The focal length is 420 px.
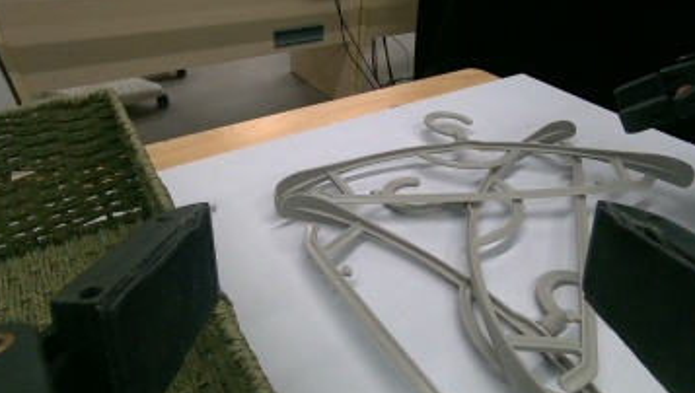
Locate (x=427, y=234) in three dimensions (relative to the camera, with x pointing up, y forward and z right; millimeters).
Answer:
(-34, 380, 72)

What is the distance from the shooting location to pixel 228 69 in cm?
221.2

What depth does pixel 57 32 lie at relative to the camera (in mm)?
1183

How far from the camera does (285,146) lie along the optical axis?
0.49m

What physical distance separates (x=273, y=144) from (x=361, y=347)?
27.8cm

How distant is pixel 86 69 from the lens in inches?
49.93

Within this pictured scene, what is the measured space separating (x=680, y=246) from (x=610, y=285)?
18 millimetres

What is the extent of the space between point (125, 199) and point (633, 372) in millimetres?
406

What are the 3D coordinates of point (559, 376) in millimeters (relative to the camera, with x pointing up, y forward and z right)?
(-118, 270, 139)

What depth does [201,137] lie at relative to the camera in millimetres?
530

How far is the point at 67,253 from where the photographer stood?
33.4 centimetres

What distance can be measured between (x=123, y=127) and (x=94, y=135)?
68mm

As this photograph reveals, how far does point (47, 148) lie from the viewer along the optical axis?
0.31 metres

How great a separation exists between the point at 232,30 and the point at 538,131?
1218 mm

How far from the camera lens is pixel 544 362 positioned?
0.913 feet

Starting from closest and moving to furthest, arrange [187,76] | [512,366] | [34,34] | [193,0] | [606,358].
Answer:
[512,366] → [606,358] → [34,34] → [193,0] → [187,76]

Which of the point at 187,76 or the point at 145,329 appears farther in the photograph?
the point at 187,76

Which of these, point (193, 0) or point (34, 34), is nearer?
point (34, 34)

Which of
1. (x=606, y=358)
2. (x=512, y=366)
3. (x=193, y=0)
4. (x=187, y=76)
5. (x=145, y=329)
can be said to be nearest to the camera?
(x=145, y=329)

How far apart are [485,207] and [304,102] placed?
1.61 metres

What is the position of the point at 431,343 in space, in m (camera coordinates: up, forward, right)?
(-0.102, 0.290, 0.058)

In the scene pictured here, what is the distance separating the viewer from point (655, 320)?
0.07 metres

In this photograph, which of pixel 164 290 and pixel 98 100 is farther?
pixel 98 100
